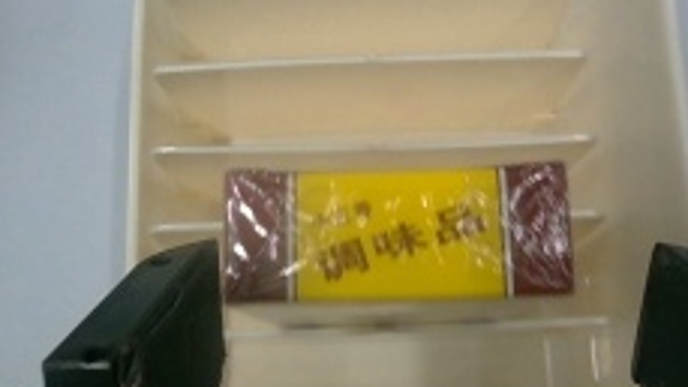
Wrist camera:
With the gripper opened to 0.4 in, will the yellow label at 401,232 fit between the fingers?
No

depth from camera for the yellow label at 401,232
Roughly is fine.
About 4 in

